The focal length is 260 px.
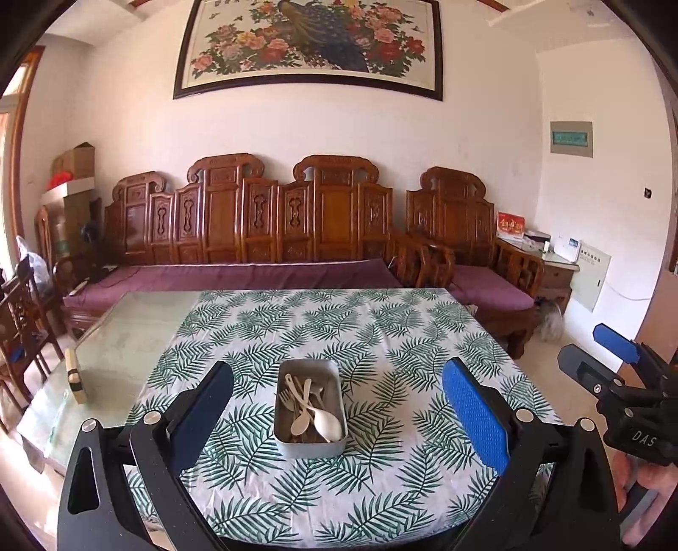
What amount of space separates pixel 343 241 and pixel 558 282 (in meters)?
1.522

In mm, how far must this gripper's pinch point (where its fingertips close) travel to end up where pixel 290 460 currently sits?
359

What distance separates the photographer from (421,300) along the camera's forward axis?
92.3 centimetres

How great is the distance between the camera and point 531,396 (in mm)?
474

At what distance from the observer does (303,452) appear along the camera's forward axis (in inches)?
14.22

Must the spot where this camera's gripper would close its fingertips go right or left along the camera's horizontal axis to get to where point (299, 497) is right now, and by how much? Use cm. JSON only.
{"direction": "left", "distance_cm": 6.0}

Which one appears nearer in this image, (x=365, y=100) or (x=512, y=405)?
(x=512, y=405)

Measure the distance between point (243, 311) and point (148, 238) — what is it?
124.8 centimetres

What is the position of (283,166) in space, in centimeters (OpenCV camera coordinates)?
(-34.2, -75.1, 146.1)

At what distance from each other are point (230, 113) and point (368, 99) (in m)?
0.876

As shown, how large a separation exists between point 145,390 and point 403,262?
1234mm

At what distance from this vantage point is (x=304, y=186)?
1480 millimetres

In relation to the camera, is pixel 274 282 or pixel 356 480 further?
pixel 274 282

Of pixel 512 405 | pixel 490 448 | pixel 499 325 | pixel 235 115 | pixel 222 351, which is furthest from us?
pixel 235 115

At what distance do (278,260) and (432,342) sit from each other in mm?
1103

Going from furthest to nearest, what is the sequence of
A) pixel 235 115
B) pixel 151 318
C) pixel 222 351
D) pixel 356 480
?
pixel 235 115 → pixel 151 318 → pixel 222 351 → pixel 356 480

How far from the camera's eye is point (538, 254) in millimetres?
1292

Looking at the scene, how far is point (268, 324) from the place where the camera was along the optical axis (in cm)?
74.7

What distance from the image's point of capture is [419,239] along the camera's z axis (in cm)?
134.3

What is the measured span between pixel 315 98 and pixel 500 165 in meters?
1.402

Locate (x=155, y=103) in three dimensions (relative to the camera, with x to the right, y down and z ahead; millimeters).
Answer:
(-1278, -1295, 1123)

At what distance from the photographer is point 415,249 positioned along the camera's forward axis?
115.7 centimetres

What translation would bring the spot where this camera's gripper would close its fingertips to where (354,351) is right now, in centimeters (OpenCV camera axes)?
(4.1, 12.6, 52.5)

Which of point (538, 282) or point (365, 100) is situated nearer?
point (538, 282)

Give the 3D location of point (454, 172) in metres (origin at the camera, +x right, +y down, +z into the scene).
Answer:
(0.779, -0.782, 1.515)

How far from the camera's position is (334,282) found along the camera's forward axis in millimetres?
1293

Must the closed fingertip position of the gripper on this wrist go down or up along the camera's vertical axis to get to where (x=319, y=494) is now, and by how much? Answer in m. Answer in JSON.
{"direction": "down", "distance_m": 0.286}
